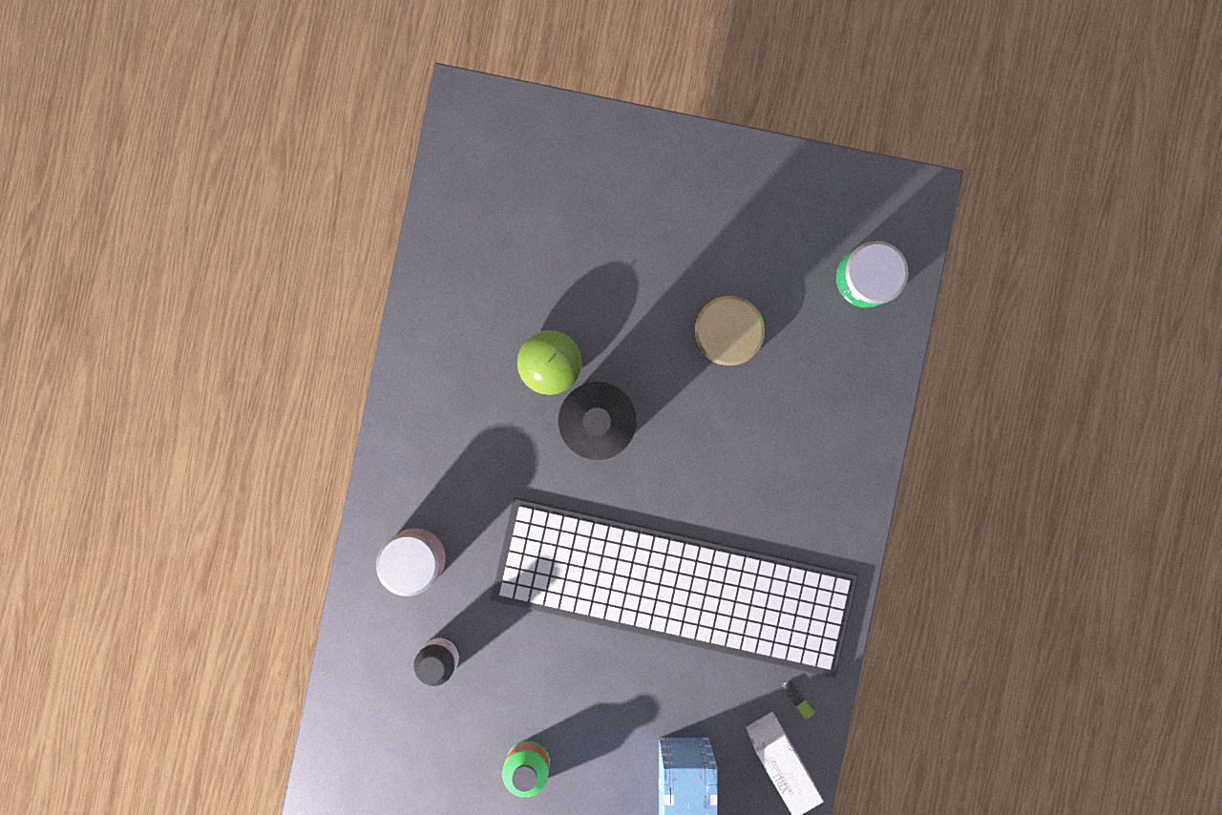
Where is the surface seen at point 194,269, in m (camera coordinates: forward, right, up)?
(3.406, -0.683, 0.226)

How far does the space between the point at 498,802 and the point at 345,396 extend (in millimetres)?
1030

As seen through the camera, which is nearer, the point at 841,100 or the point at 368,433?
the point at 368,433

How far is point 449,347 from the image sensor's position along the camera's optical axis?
2557mm

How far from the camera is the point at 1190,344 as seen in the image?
340.7 centimetres

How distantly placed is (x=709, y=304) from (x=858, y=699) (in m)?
1.109

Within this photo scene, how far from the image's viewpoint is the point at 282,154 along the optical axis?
340.5 centimetres

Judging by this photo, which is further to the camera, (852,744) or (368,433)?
(852,744)

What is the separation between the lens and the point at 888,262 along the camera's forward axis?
8.027 feet

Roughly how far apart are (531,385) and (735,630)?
391 mm

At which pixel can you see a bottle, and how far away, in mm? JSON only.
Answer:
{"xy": [597, 421], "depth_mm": 2247}

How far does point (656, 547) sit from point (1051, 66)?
131.3cm

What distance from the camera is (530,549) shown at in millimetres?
2541

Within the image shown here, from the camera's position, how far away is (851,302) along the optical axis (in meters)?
2.538

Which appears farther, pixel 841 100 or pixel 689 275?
pixel 841 100

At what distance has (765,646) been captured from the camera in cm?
254.2

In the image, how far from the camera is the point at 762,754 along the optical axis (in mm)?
2372

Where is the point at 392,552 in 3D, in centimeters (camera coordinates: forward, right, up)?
(244.8, -25.7, -17.0)
